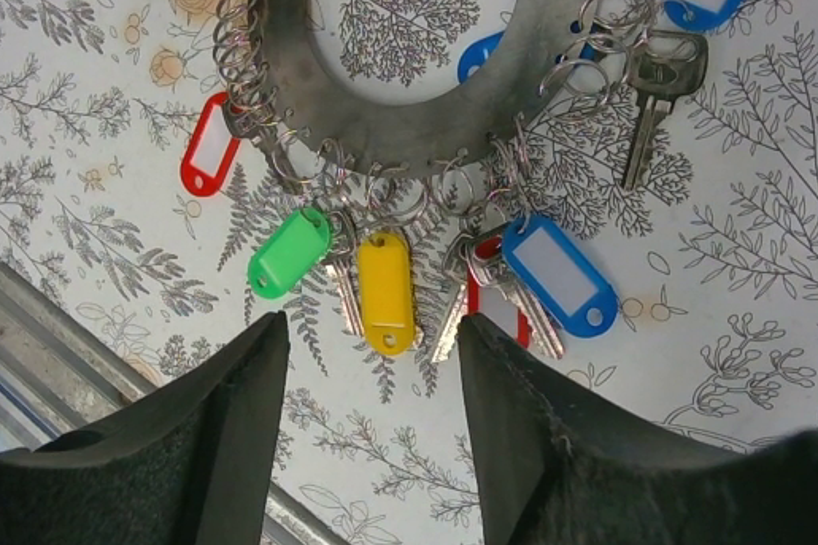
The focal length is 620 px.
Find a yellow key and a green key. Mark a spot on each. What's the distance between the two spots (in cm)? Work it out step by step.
Yellow key: pixel (383, 255), depth ≈ 24.2 cm
Green key: pixel (302, 240), depth ≈ 25.8 cm
Difference in the image plane ≈ 3.4 cm
Depth difference = 25.8 - 24.2 = 1.6 cm
Straight-line distance = √(difference in the image plane² + depth difference²) = √(3.4² + 1.6²) = 3.8 cm
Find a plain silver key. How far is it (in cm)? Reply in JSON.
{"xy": [663, 80], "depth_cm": 20.1}
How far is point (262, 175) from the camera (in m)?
0.268
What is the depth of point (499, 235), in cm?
22.4
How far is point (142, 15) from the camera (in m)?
0.286
